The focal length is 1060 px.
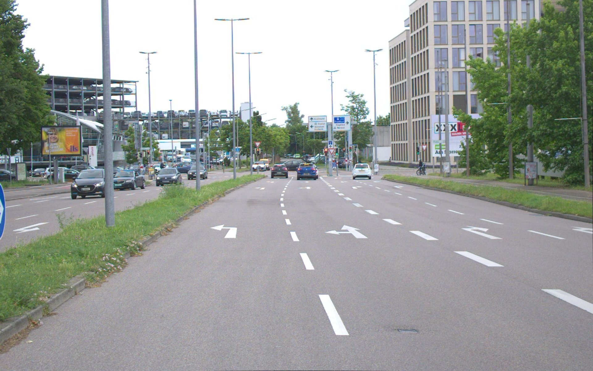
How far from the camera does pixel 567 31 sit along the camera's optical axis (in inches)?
2087

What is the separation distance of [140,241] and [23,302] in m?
8.86

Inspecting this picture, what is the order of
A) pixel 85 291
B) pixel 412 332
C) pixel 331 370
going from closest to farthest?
pixel 331 370 < pixel 412 332 < pixel 85 291

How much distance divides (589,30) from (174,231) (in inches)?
1365

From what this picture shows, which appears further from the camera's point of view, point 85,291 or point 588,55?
point 588,55

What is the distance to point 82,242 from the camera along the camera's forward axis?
17820 millimetres

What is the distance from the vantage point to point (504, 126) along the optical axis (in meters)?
67.4

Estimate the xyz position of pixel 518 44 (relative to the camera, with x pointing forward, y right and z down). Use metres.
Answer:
(64.32, 13.62, -8.29)

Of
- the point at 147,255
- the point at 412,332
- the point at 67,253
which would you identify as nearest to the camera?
the point at 412,332

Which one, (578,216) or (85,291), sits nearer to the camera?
(85,291)

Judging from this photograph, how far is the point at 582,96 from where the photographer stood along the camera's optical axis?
51.8 m

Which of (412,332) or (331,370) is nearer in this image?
(331,370)

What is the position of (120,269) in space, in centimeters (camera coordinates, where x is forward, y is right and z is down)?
(1472, -243, 122)

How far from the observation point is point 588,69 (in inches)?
2051

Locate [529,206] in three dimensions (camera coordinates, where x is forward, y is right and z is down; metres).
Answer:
(38.77, 8.60, 0.88)

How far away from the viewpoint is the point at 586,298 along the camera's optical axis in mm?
12379

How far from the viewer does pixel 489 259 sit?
17.6 meters

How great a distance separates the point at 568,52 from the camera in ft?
172

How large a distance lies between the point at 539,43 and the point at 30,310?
48808mm

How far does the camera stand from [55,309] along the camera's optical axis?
34.4ft

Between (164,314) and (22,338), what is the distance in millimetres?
2005

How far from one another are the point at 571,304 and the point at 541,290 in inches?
50.5

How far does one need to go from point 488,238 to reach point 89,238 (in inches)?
345
